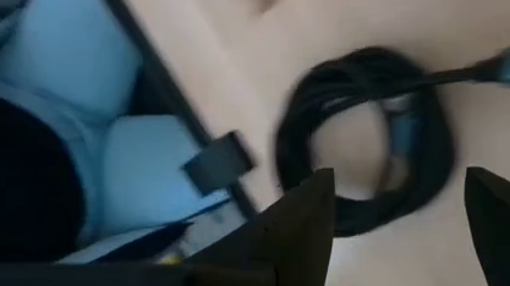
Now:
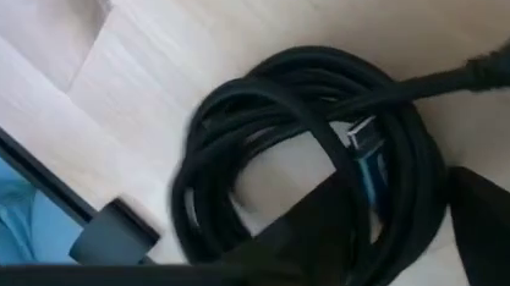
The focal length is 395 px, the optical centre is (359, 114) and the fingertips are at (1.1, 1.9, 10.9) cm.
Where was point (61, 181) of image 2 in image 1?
[195, 111]
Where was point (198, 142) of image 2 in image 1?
[299, 100]
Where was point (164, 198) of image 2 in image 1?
[266, 138]
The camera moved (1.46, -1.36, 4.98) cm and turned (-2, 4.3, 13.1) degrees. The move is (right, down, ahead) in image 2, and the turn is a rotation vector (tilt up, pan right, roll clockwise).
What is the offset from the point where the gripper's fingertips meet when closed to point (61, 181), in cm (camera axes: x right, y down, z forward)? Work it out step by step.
In image 1: (195, 111)
Lens distortion: small
With the camera's turn undone = (195, 111) rotated by (2, -4.3, -13.1) degrees = (162, 139)
Shift in x = 162 - 61 = 101 px
Pixels from centre = 162 - 359 = -197 px
Depth = (focal length * move right - pixels from centre * move ahead) / shift = (395 * 1.46 - (-197) * 4.98) / 101 = (576.7 - (-981.06)) / 101 = 1557.76 / 101 = 15.4 cm
Right of the camera = (x - centre x) * depth / focal length = (61 - 359) * 15.4 / 395 = -11.6 cm
Down from the camera = (y - centre y) * depth / focal length = (181 - 114) * 15.4 / 395 = 2.6 cm
From the fingertips = (right, down, depth) - fingertips = (-11.6, 2.6, 15.4) - (1.1, 1.9, 10.9) = (-12.7, 0.7, 4.5) cm
Between the fingers? no
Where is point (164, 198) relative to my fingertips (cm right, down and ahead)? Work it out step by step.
In image 1: (266, 138)
Lens distortion: small
With the camera's turn undone = (266, 138) rotated by (2, -4.3, -13.1) degrees = (241, 149)
Shift in x = 241 - 164 = 77 px
Pixels from centre = 241 - 359 = -118 px
Depth = (focal length * move right - pixels from centre * move ahead) / shift = (395 * 1.46 - (-118) * 4.98) / 77 = (576.7 - (-587.64)) / 77 = 1164.34 / 77 = 15.1 cm
Right of the camera = (x - centre x) * depth / focal length = (164 - 359) * 15.1 / 395 = -7.5 cm
Down from the camera = (y - centre y) * depth / focal length = (198 - 114) * 15.1 / 395 = 3.2 cm
From the fingertips = (right, down, depth) - fingertips = (-7.5, 3.2, 15.1) - (1.1, 1.9, 10.9) = (-8.6, 1.3, 4.2) cm
Between the fingers? no
